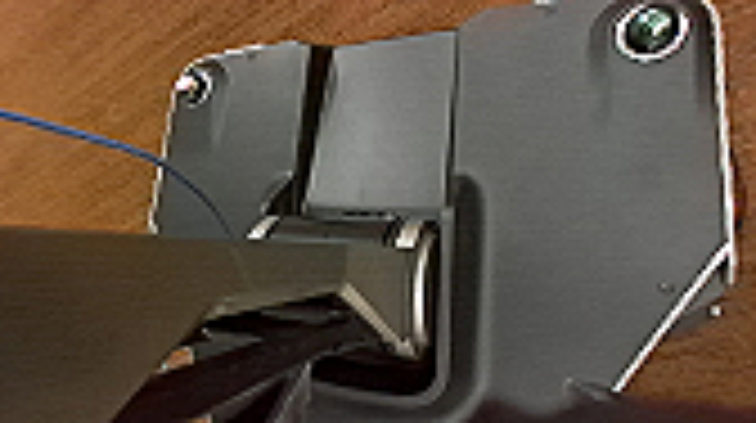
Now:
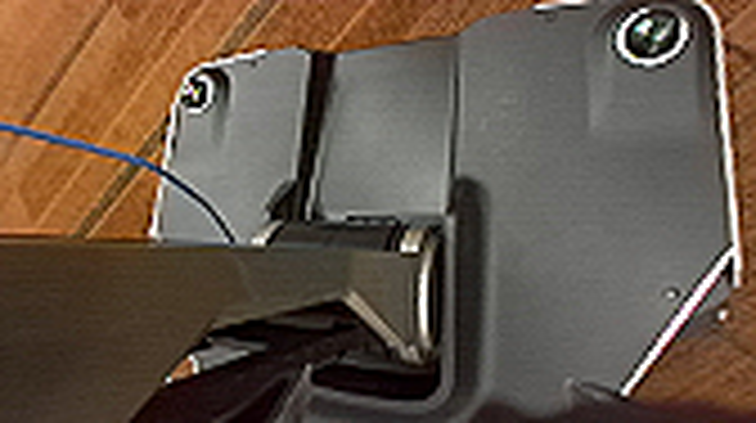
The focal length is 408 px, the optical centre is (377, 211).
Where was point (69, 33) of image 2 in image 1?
out of view
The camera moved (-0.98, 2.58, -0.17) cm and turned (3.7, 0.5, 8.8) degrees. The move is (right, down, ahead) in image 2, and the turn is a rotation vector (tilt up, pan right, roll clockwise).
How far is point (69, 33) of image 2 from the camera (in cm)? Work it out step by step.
Match in image 1: out of view, so can't triangulate
Depth ≈ 109.5 cm
